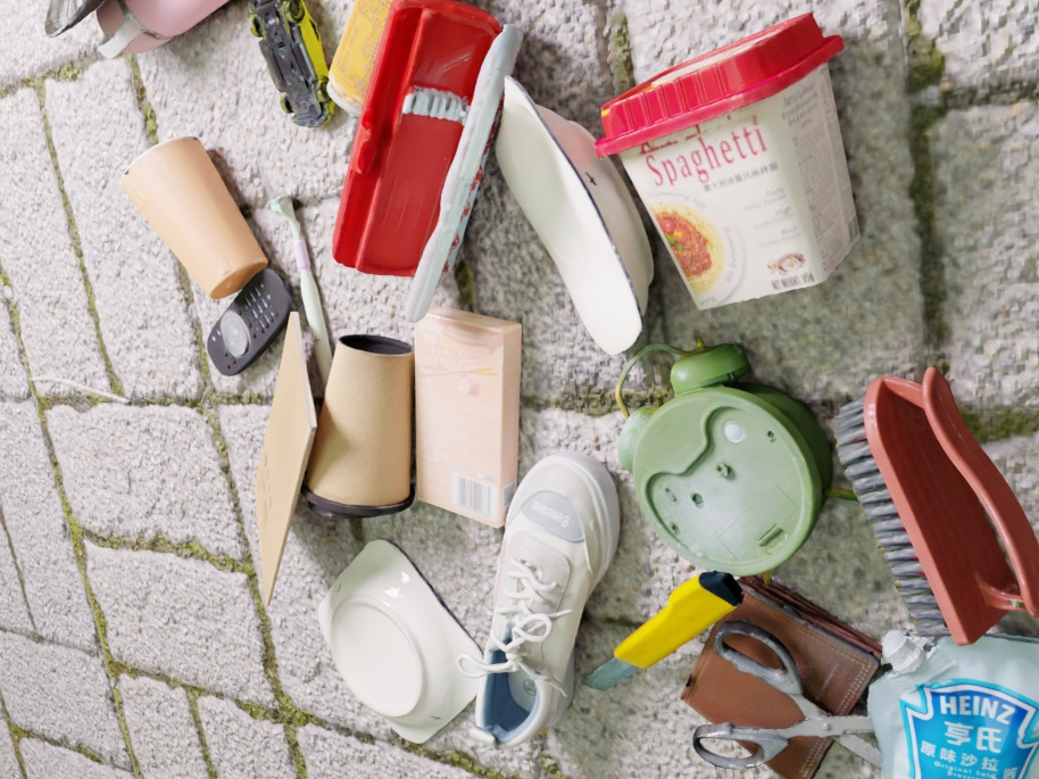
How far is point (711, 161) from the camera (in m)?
0.50
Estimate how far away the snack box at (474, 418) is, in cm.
78.5
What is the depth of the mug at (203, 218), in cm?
88.5
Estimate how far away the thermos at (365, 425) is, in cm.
82.1
